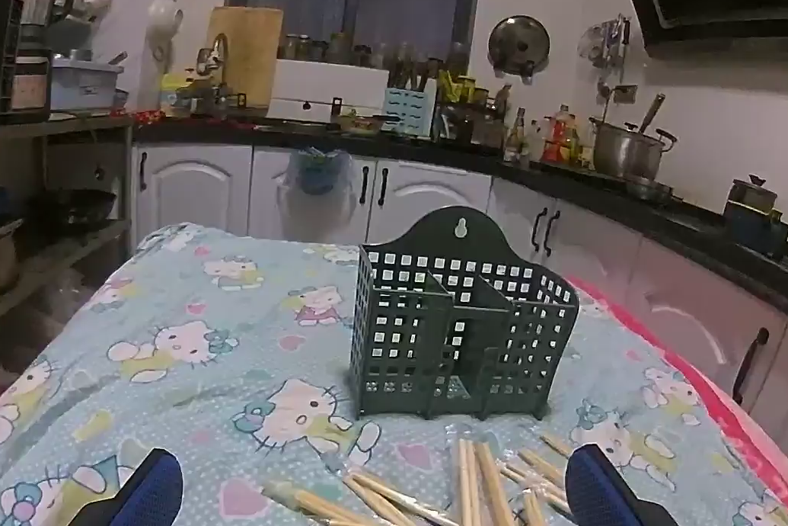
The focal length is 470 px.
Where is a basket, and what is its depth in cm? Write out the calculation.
Position in the image: (462, 327)
Endpoints: (462, 413), (467, 208)
Size in pixels = sqrt((467 - 462)^2 + (413 - 208)^2) = 205 px
True size ≈ 17.6 cm
Depth = focal length * true size / size in pixels = 470 * 17.6 / 205 = 40.4 cm
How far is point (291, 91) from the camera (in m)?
1.852
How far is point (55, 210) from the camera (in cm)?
115.9
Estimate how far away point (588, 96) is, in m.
1.778
